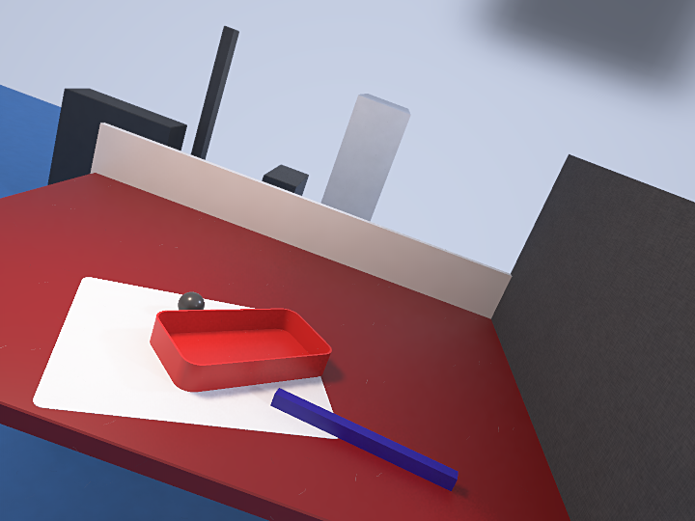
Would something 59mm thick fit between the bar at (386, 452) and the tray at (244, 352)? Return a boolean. False
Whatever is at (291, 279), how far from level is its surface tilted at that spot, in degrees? Around 0°
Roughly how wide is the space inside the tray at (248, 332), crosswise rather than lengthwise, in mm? Around 134mm
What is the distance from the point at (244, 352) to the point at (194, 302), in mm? Around 117mm
